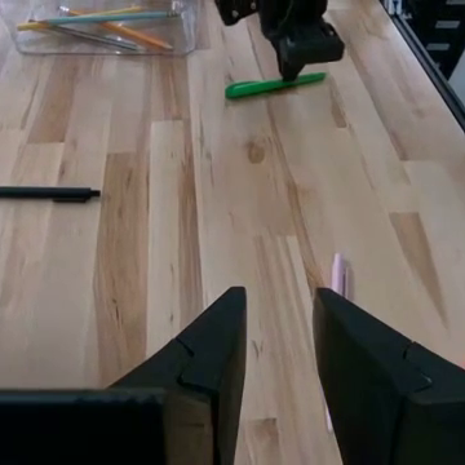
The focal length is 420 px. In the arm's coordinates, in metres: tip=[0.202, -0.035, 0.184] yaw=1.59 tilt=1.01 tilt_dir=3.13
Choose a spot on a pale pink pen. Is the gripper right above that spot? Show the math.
Pale pink pen: pixel (339, 266)
Where the gripper would land: (248, 457)
Gap right in the picture ≈ 0.078 m
Gap up in the picture ≈ 0.149 m
Picture right, in the arm's axes = (cos(yaw), sin(yaw)) = (cos(1.59), sin(1.59)) = (-0.019, 1.000)
Picture up, in the arm's axes = (-sin(yaw), cos(yaw)) = (-1.000, -0.019)
Move = gap right × picture right + gap up × picture up = 0.078 × (-0.019, 1.000) + 0.149 × (-1.000, -0.019) = (-0.150, 0.075) m
New position = tip + move = (0.202, -0.035) + (-0.150, 0.075) = (0.052, 0.040) m
Length of the move = √((-0.150)² + 0.075²) = 0.168 m
Lined up (within 0.02 m)? 0.168 ≥ 0.02, so no
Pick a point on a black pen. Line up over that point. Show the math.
Black pen: pixel (60, 194)
Where the gripper would land: (248, 457)
Gap right in the picture ≈ -0.176 m
Gap up in the picture ≈ 0.213 m
Picture right, in the arm's axes = (cos(yaw), sin(yaw)) = (cos(1.59), sin(1.59)) = (-0.019, 1.000)
Picture up, in the arm's axes = (-sin(yaw), cos(yaw)) = (-1.000, -0.019)
Move = gap right × picture right + gap up × picture up = -0.176 × (-0.019, 1.000) + 0.213 × (-1.000, -0.019) = (-0.210, -0.180) m
New position = tip + move = (0.202, -0.035) + (-0.210, -0.180) = (-0.008, -0.215) m
Length of the move = √((-0.210)² + (-0.180)²) = 0.277 m
Lined up to begin with (within 0.02 m)? 0.277 ≥ 0.02, so no
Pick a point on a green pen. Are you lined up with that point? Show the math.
Green pen: pixel (252, 88)
Where the gripper would land: (248, 457)
Gap right in the picture ≈ 0.003 m
Gap up in the picture ≈ 0.388 m
Picture right, in the arm's axes = (cos(yaw), sin(yaw)) = (cos(1.59), sin(1.59)) = (-0.019, 1.000)
Picture up, in the arm's axes = (-sin(yaw), cos(yaw)) = (-1.000, -0.019)
Move = gap right × picture right + gap up × picture up = 0.003 × (-0.019, 1.000) + 0.388 × (-1.000, -0.019) = (-0.388, -0.004) m
New position = tip + move = (0.202, -0.035) + (-0.388, -0.004) = (-0.186, -0.039) m
Length of the move = √((-0.388)² + (-0.004)²) = 0.388 m
Lined up (within 0.02 m)? 0.388 ≥ 0.02, so no
